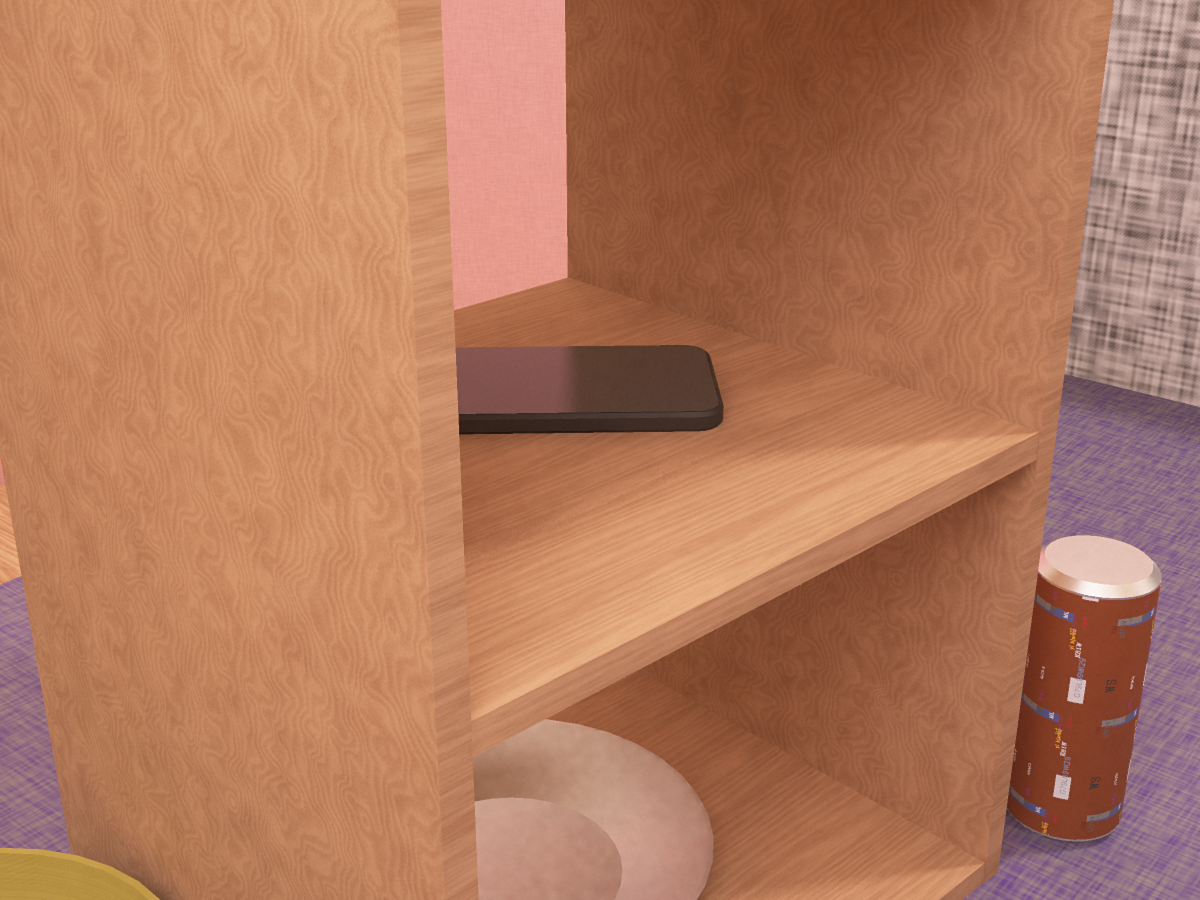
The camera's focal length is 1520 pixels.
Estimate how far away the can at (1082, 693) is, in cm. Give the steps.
Physical span ≈ 14.0 cm
Edge pixels: (1061, 841), (1105, 537)
Span in the image = √((1105 − 1061)² + (841 − 537)²) = 307 px
Distance from the camera = focal length × physical span ÷ span in the image = 1520 × 14.0 ÷ 307 = 69.3 cm
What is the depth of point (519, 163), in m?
2.89
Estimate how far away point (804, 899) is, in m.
0.64
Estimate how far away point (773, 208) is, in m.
0.65
